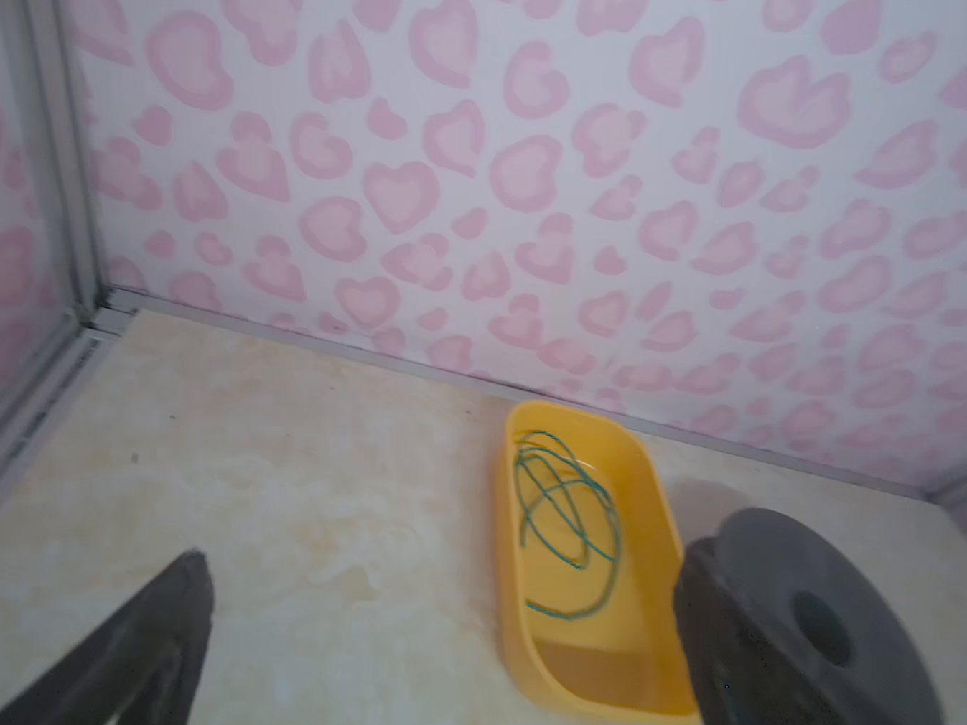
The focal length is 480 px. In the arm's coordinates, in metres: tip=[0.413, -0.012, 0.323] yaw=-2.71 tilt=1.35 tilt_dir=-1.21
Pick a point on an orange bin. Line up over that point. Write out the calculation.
Orange bin: at (601, 665)
Where the gripper would land: below the picture
Gap right in the picture ≈ 0.247 m
Gap up in the picture ≈ 0.087 m
Picture right, in the arm's axes = (cos(yaw), sin(yaw)) = (cos(-2.71), sin(-2.71)) = (-0.908, -0.418)
Picture up, in the arm's axes = (-sin(yaw), cos(yaw)) = (0.418, -0.908)
Move = gap right · picture right + gap up · picture up = 0.247 · (-0.908, -0.418) + 0.087 · (0.418, -0.908) = (-0.188, -0.182) m
New position = tip + move = (0.413, -0.012) + (-0.188, -0.182) = (0.225, -0.194) m
Distance to move = √((-0.188)² + (-0.182)²) = 0.262 m
Lined up before the move (within 0.02 m)? 0.262 ≥ 0.02, so no
